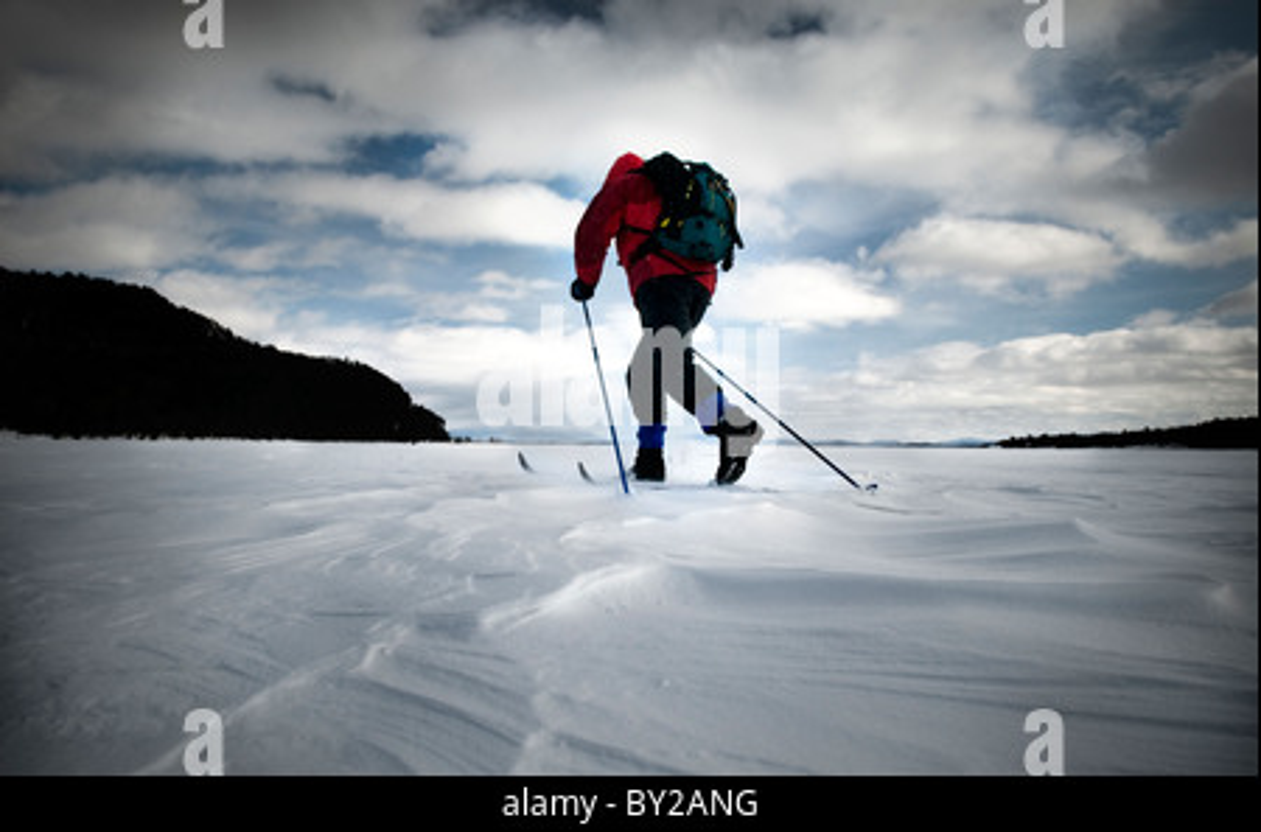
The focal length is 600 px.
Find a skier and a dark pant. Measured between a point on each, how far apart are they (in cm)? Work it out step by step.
Skier: pixel (659, 320), depth ≈ 278.9 cm
Dark pant: pixel (671, 357), depth ≈ 278.9 cm
Gap across the image ≈ 17.7 cm
Depth gap = 278.9 - 278.9 = 0.0 cm
Straight-line distance = √(gap across the image² + depth gap²) = √(17.7² + 0.0²) = 17.7 cm
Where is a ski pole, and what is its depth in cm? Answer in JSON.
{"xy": [606, 399], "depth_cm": 289.2}
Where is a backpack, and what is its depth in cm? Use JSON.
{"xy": [690, 211], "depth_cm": 268.3}
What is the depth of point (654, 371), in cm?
283.7
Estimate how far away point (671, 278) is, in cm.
277.8
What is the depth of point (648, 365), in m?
2.86
